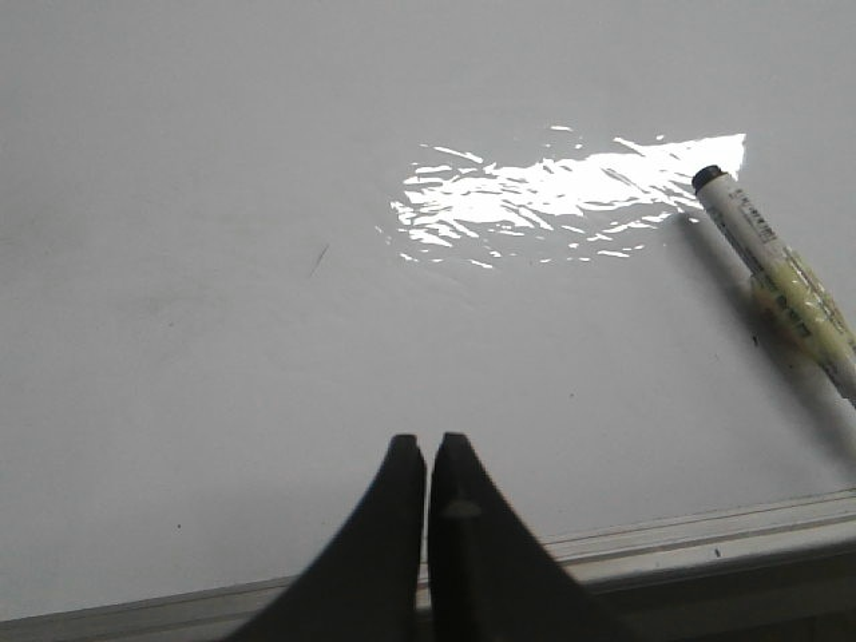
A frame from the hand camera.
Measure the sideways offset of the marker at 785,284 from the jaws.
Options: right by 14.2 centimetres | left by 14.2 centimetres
right by 14.2 centimetres
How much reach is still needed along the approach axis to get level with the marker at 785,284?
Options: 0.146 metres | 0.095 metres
0.146 metres
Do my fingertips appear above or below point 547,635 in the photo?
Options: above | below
above
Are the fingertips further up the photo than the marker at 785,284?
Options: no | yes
no
